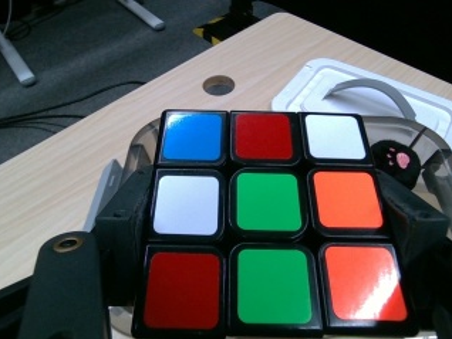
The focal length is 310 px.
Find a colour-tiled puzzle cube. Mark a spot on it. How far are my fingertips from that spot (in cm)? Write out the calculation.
Where the fingertips would meet: pixel (256, 187), depth ≈ 11.2 cm
Colour-tiled puzzle cube: pixel (269, 219), depth ≈ 7.8 cm
Ahead = object depth − fingertip depth = 7.8 − 11.2 = -3.4 cm
Right of the fingertips ≈ 0.0 cm
Down from the fingertips ≈ 0.6 cm
Total distance = √(ahead² + right² + down²) = √((-3.4)² + 0.0² + 0.6²) = 3.5 cm
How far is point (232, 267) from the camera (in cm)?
7.2
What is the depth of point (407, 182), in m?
0.225
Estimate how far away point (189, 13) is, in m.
1.884
